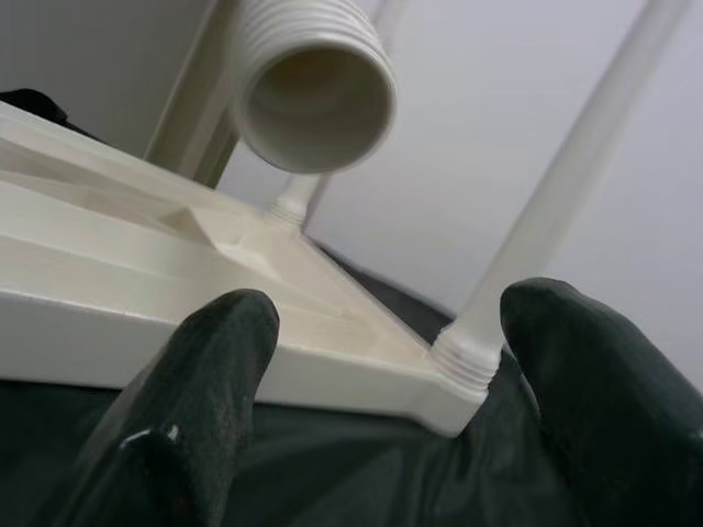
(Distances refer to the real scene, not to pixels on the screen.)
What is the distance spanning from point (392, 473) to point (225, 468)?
15.7 centimetres

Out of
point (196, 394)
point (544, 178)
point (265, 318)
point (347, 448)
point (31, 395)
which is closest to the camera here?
point (196, 394)

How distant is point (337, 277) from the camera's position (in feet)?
1.356

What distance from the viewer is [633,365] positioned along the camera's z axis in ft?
0.210

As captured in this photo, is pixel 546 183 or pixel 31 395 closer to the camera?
pixel 31 395

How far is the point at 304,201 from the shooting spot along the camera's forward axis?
544mm

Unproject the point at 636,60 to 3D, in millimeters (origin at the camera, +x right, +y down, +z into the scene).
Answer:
(170, -118, 265)

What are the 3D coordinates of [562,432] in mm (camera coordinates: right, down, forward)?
(36, 30, 75)

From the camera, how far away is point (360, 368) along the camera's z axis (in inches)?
9.58

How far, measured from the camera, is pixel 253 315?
87 mm

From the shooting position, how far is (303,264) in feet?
1.401

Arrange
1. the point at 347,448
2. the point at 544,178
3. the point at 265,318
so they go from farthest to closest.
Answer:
the point at 544,178
the point at 347,448
the point at 265,318

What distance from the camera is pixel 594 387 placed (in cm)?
6.8

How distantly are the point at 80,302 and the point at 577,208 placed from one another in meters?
0.272

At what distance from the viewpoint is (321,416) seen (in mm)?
229

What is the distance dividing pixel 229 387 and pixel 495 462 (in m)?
0.241

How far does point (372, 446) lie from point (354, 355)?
47 millimetres

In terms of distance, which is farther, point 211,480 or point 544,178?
point 544,178

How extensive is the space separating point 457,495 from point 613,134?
0.227 m

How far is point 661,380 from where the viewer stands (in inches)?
2.41

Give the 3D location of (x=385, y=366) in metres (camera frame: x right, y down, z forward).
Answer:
(0.019, 0.062, 0.257)

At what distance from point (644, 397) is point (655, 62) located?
0.925 ft

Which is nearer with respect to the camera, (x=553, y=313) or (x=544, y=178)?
(x=553, y=313)
